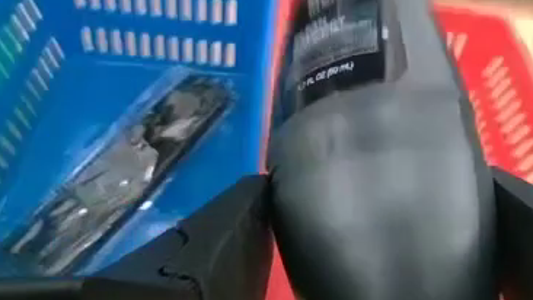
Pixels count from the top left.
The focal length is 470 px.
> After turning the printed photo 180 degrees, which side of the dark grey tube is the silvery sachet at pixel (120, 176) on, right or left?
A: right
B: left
A
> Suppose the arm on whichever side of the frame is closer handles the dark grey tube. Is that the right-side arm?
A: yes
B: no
A
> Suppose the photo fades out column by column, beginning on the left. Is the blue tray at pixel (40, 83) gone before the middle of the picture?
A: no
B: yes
B
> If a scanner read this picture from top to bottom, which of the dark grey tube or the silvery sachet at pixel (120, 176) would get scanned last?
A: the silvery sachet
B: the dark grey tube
A
